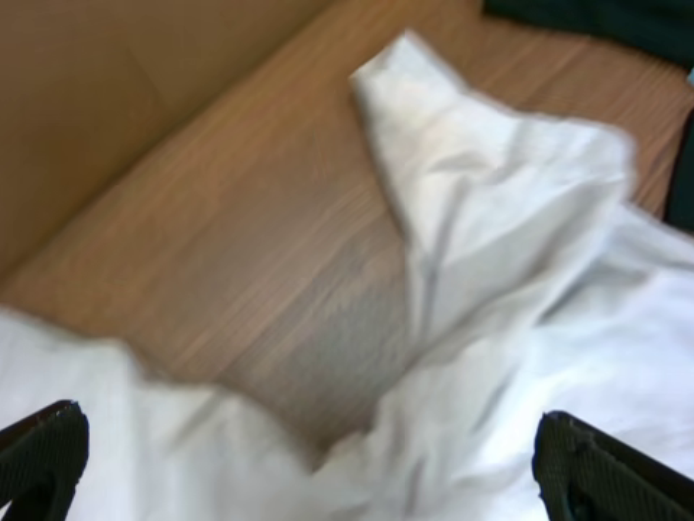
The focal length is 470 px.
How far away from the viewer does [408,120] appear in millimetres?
347

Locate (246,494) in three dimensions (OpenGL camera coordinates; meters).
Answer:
(-0.060, -0.140, -0.276)

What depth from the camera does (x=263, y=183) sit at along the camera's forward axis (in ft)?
1.10

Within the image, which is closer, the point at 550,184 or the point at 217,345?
the point at 217,345

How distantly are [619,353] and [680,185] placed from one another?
0.12 metres

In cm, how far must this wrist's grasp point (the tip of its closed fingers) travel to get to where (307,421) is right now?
20.4

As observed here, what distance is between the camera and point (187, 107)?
347 mm

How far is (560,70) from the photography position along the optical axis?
14.05 inches

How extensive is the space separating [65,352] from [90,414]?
0.05 metres

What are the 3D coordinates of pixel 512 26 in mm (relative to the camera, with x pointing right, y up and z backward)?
(127, 180, -369)

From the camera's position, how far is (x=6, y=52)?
0.702 ft

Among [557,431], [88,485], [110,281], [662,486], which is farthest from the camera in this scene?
[110,281]

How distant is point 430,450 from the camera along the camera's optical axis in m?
0.28

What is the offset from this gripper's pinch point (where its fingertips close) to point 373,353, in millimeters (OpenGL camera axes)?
(24, -25, -204)

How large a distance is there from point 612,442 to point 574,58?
0.36 metres

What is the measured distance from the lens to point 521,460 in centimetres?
28.0

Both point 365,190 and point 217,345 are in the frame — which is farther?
point 365,190

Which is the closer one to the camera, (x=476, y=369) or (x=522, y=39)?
(x=476, y=369)

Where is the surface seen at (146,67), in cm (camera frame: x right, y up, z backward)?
(-12.8, 12.3, -29.0)

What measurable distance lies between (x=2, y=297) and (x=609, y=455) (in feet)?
1.22

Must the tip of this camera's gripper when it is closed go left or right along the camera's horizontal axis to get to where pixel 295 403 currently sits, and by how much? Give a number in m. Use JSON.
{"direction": "left", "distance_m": 0.025}

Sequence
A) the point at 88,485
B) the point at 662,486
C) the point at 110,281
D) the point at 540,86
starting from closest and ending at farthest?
1. the point at 662,486
2. the point at 88,485
3. the point at 110,281
4. the point at 540,86

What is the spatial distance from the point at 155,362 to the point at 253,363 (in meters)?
0.07

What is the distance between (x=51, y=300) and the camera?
0.31 metres

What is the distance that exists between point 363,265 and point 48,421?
0.25 meters

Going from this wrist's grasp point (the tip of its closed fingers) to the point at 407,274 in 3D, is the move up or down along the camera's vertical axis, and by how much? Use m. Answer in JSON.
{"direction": "up", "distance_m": 0.025}

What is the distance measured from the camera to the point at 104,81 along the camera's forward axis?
0.892ft
